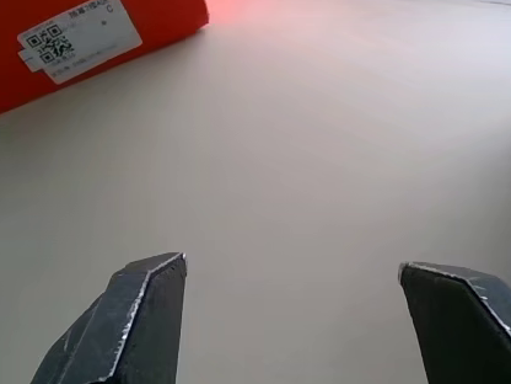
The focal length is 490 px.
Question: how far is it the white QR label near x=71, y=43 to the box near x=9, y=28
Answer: Close to 3.1 cm.

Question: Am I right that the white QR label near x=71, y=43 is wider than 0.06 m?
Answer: No

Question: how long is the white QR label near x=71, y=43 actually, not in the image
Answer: It comes to about 6.2 cm.

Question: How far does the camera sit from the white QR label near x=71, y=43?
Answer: 26.3 cm from the camera.

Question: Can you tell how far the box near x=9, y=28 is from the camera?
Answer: I'd say 24.7 cm.

